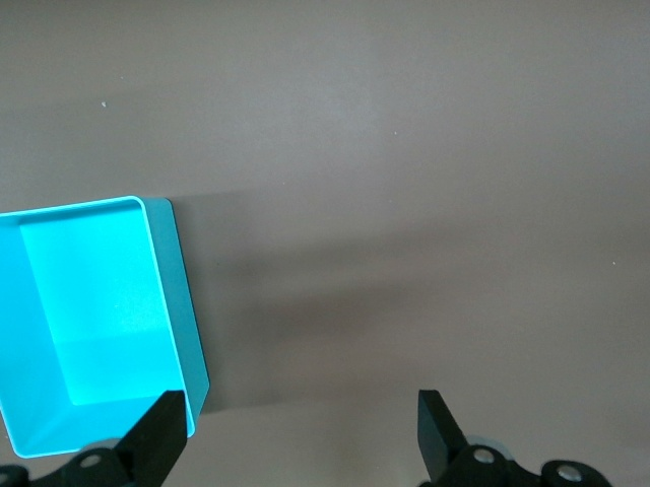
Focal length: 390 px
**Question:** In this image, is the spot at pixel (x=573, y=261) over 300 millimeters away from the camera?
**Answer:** Yep.

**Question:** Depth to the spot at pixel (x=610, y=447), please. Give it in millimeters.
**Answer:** 630

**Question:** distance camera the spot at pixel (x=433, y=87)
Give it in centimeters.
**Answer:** 51.6

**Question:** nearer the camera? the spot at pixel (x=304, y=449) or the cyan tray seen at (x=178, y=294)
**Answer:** cyan tray seen at (x=178, y=294)

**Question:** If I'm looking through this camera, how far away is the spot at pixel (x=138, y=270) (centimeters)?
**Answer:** 56.8

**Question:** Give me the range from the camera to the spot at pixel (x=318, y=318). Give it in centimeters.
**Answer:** 58.4

